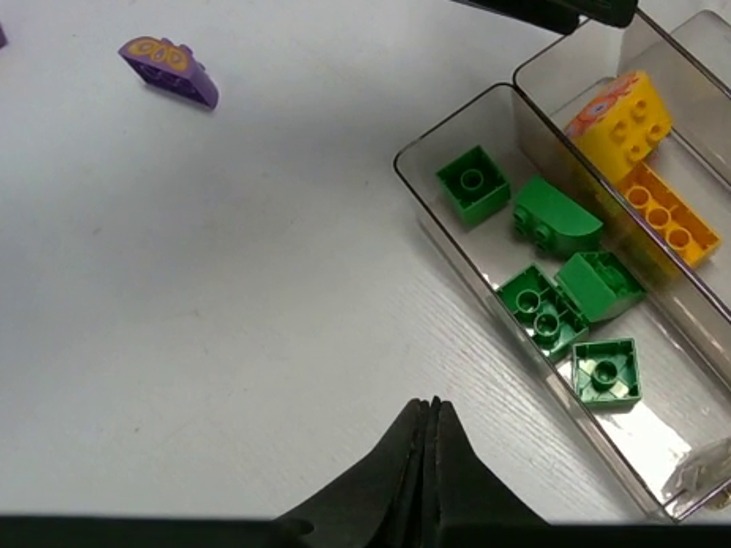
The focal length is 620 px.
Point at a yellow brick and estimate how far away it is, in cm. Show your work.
Position in the image: (619, 128)
Edge pixels: (588, 159), (655, 92)
Size in pixels = sqrt((655 - 588)^2 + (159 - 92)^2) = 95 px
Real size: about 5.1 cm
Depth = focal length * real size / size in pixels = 620 * 5.1 / 95 = 33.3 cm
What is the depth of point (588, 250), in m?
0.344
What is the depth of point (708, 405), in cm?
32.6
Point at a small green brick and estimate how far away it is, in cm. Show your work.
Position in the image: (476, 187)
Edge pixels: (458, 159), (493, 214)
Size in pixels = sqrt((493 - 458)^2 + (214 - 159)^2) = 65 px
Real size: about 3.7 cm
Depth = focal length * real size / size in pixels = 620 * 3.7 / 65 = 35.3 cm
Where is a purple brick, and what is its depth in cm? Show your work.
Position in the image: (166, 65)
Edge pixels: (124, 47), (213, 83)
Size in pixels = sqrt((213 - 124)^2 + (83 - 47)^2) = 96 px
Real size: about 6.3 cm
Depth = focal length * real size / size in pixels = 620 * 6.3 / 96 = 40.7 cm
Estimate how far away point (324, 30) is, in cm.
43.2
